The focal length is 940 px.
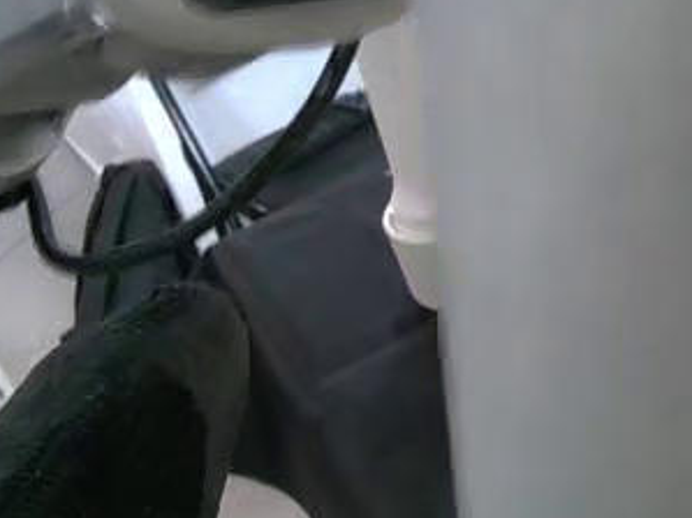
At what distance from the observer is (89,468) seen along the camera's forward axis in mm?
72

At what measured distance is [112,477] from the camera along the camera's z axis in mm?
75

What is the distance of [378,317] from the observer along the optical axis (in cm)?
39.0

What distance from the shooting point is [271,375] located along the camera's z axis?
39.1cm

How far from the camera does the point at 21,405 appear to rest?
76mm
